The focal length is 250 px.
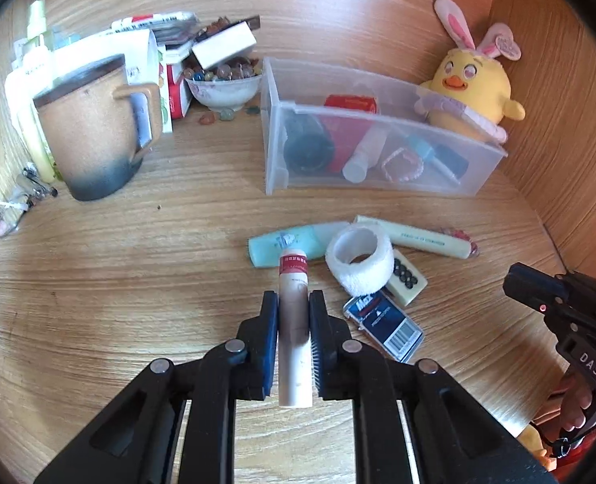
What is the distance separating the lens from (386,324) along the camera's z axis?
13.5cm

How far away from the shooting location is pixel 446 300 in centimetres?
15.7

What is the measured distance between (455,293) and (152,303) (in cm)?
21.4

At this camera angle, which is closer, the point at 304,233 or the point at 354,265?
the point at 354,265

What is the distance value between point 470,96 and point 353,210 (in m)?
0.289

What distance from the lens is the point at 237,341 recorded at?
0.081 metres

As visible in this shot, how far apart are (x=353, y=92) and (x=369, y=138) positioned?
16.2 centimetres

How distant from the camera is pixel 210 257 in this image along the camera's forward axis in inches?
6.14

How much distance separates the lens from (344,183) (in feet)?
0.689

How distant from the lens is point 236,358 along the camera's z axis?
0.074m

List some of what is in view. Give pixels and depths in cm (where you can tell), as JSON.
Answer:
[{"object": "tape roll", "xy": [360, 258]}, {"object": "clear bin", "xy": [375, 182]}, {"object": "desk", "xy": [134, 298], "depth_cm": 12.9}]

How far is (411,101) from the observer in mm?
292

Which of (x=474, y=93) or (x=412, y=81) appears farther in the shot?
(x=412, y=81)

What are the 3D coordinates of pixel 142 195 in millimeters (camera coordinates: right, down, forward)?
(-134, -39, 181)

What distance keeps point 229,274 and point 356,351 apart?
9.9 cm

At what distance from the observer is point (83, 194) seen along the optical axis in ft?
0.508

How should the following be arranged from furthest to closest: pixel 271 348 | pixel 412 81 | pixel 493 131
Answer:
pixel 412 81
pixel 493 131
pixel 271 348

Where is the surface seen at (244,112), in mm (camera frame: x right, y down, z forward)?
(-70, -170, 289)
